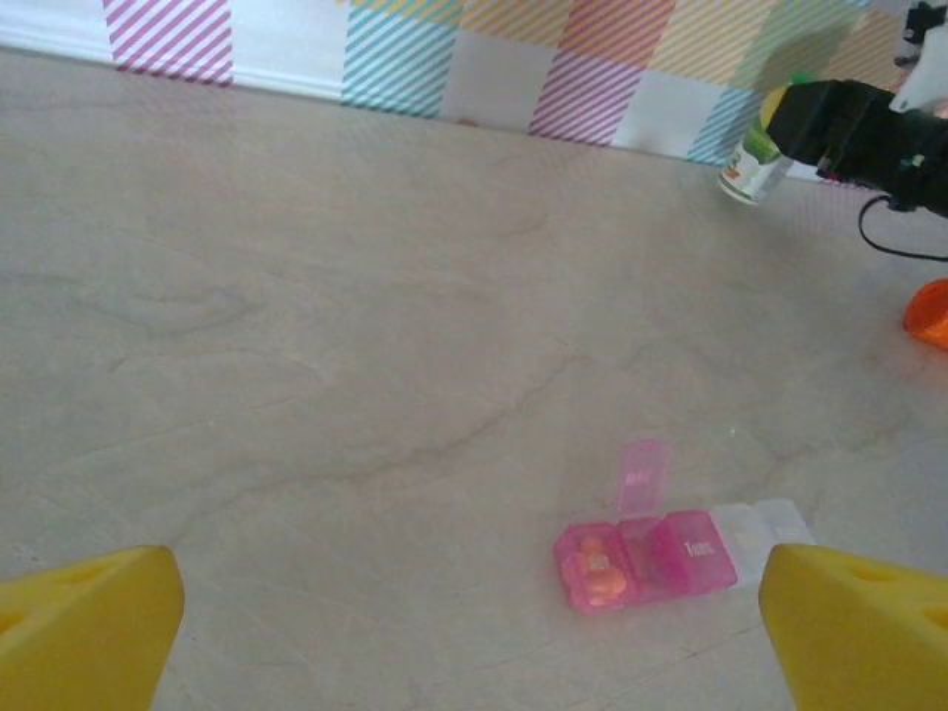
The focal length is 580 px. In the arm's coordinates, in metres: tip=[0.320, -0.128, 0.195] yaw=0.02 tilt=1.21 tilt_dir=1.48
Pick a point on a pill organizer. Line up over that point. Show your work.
Pill organizer: at (643, 559)
Going straight down, the gripper lands: below the picture
Offset right in the picture ~ 0.131 m
Offset up in the picture ~ 0.079 m
Picture right, in the arm's axes = (cos(yaw), sin(yaw)) = (cos(0.02), sin(0.02)) = (1.000, 0.020)
Picture up, in the arm's axes = (-sin(yaw), cos(yaw)) = (-0.020, 1.000)
Move = offset right * picture right + offset up * picture up = 0.131 * (1.000, 0.020) + 0.079 * (-0.020, 1.000) = (0.129, 0.082) m
New position = tip + move = (0.320, -0.128) + (0.129, 0.082) = (0.449, -0.046) m
Length of the move = sqrt(0.129**2 + 0.082**2) = 0.153 m
Lined up to begin with (within 0.02 m)? 0.153 >= 0.02, so no
